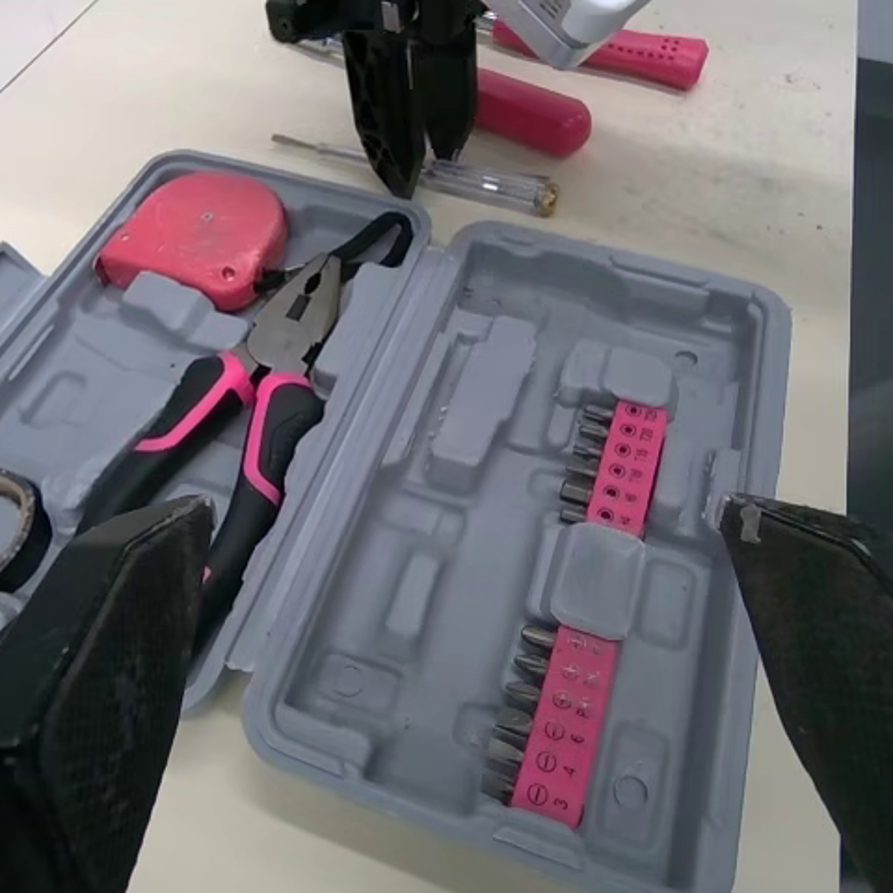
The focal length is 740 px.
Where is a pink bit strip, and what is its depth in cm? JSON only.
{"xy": [575, 696], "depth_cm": 18.5}
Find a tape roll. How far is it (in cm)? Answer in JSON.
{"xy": [0, 575], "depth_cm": 20.6}
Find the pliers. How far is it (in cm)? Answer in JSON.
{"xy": [261, 373], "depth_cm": 24.6}
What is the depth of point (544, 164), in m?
0.320
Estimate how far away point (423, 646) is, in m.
0.200
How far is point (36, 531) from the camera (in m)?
0.215
